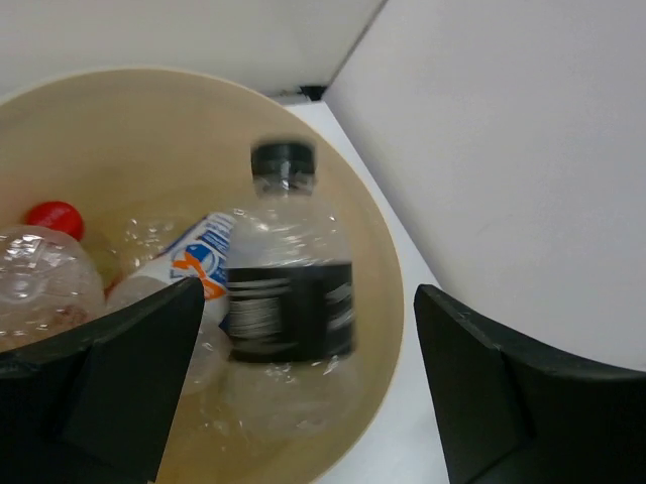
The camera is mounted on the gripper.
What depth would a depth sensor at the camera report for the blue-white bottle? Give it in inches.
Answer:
8.3 in
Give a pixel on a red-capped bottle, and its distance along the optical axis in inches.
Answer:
(45, 265), 8.0 in
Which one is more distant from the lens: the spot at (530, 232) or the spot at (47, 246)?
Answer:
the spot at (530, 232)
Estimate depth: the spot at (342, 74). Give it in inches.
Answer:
26.6 in
